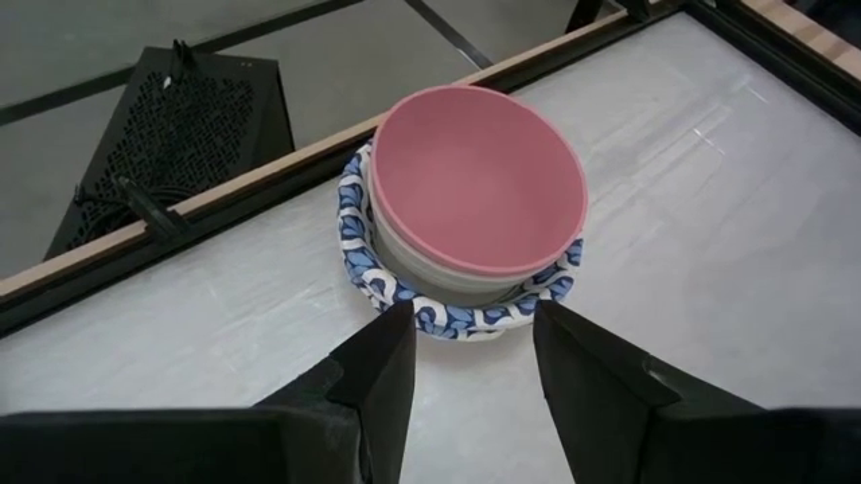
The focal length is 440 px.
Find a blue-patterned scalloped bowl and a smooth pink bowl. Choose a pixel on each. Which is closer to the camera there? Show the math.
Blue-patterned scalloped bowl: at (450, 321), depth ~ 27.8 cm
Smooth pink bowl: at (479, 179), depth ~ 32.3 cm
Comparison: 27.8 < 32.3
Closer to the camera: blue-patterned scalloped bowl
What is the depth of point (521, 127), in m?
0.321
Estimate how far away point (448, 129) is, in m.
0.315
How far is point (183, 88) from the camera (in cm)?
75.4
